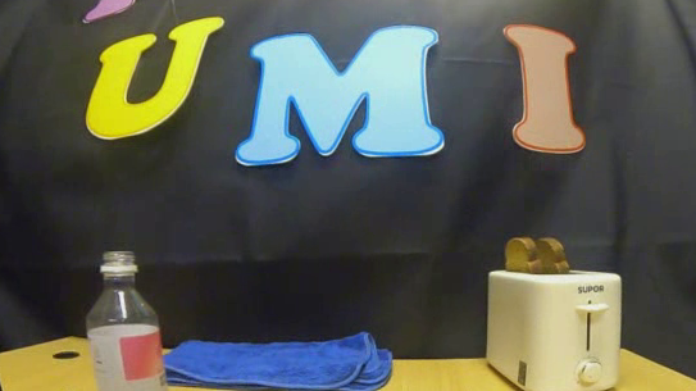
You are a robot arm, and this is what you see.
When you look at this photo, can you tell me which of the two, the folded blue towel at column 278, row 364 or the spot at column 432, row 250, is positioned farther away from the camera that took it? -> The spot at column 432, row 250.
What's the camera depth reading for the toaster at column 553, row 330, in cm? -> Approx. 37.0 cm.
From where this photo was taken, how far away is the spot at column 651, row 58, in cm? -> Approx. 65.1 cm.
